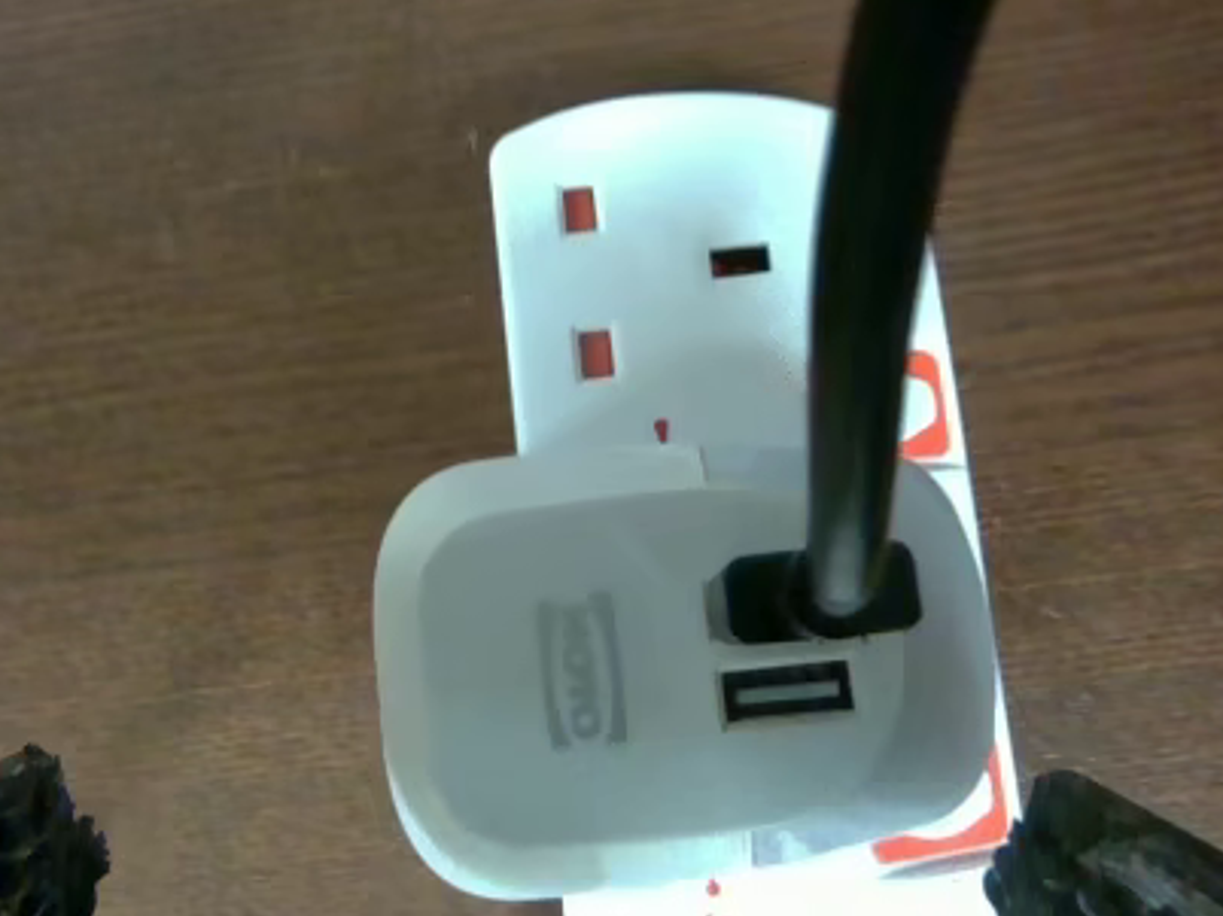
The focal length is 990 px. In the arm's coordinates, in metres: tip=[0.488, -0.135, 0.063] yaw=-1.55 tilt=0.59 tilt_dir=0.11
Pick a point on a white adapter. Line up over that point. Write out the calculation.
White adapter: at (619, 741)
Spot straight below the gripper: (561, 783)
Offset right in the image ≈ 0.007 m
Offset up in the image ≈ 0.005 m
Image right, in the arm's axes = (cos(yaw), sin(yaw)) = (cos(-1.55), sin(-1.55)) = (0.021, -1.000)
Image up, in the arm's axes = (-sin(yaw), cos(yaw)) = (1.000, 0.021)
Move = offset right × image right + offset up × image up = 0.007 × (0.021, -1.000) + 0.005 × (1.000, 0.021) = (0.005, -0.007) m
Goal = tip + move = (0.488, -0.135) + (0.005, -0.007) = (0.493, -0.142) m
Length of the move = √(0.005² + (-0.007)²) = 0.009 m
Lined up to begin with (within 0.02 m)? 0.009 < 0.02, so yes
